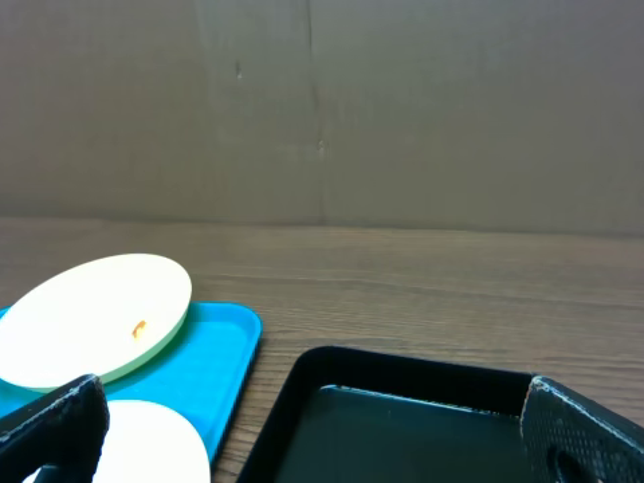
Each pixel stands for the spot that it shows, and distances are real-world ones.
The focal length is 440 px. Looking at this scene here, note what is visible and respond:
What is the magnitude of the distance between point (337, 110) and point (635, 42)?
0.341 metres

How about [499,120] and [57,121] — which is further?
[57,121]

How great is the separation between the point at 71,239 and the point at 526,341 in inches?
25.80

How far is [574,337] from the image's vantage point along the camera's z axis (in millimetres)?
397

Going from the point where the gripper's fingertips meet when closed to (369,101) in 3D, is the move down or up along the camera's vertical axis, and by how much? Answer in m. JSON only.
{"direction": "up", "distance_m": 0.217}

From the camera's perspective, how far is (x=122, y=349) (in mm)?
395

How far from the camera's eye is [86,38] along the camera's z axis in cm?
60.7

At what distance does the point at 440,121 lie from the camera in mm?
559

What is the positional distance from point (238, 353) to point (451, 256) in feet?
0.975

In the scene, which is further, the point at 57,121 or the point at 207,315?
the point at 57,121

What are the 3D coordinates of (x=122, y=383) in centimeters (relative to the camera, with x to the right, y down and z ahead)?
(-17.1, 12.1, 36.9)

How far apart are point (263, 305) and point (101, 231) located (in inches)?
15.10

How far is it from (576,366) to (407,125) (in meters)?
0.344

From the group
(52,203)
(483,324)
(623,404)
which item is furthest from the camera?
(52,203)

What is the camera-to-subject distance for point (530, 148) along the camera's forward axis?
0.550m

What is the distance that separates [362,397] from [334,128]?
0.376 m

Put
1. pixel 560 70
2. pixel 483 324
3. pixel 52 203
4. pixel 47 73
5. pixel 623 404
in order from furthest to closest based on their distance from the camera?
pixel 52 203, pixel 47 73, pixel 560 70, pixel 483 324, pixel 623 404

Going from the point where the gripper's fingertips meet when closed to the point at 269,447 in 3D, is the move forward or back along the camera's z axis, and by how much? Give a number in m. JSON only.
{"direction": "forward", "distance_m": 0.182}

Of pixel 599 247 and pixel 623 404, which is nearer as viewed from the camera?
pixel 623 404

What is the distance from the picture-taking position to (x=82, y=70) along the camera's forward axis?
2.074ft

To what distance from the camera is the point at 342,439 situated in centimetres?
30.2

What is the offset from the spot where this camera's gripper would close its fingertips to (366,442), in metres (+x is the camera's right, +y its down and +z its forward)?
(0.033, 0.103, 0.204)

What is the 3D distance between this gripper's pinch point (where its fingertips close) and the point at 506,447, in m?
0.253

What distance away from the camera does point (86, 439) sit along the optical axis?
0.086 meters

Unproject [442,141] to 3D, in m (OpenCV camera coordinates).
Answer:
(0.156, -0.131, 0.570)

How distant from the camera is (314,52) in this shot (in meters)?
0.553

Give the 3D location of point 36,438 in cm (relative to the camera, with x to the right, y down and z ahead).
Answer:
(-4.8, 3.3, 7.1)
